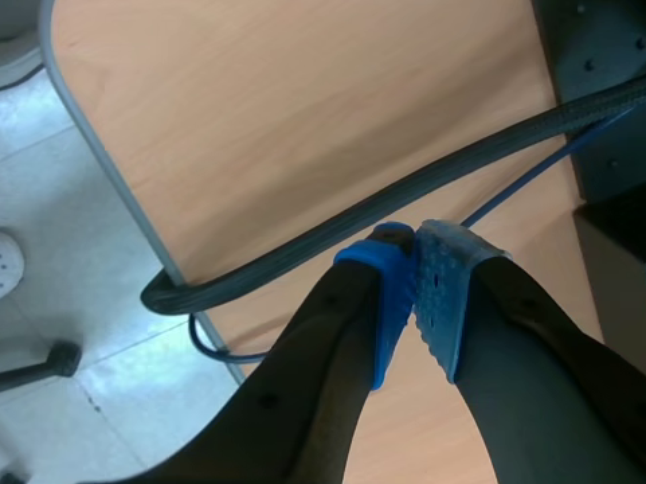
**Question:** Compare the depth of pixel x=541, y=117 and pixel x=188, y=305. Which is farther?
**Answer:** Pixel x=188, y=305

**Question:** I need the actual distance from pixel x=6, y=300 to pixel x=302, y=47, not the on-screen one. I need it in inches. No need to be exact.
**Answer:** Roughly 42 inches

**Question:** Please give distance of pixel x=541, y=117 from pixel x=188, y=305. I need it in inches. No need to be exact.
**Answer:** Roughly 9 inches

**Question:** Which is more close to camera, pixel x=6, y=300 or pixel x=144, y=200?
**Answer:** Pixel x=144, y=200

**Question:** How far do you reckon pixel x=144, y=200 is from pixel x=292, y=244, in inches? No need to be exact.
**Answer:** Roughly 3 inches

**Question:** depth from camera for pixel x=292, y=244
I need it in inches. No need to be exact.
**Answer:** Roughly 11 inches

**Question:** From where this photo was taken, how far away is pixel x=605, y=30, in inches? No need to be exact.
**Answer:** Roughly 11 inches

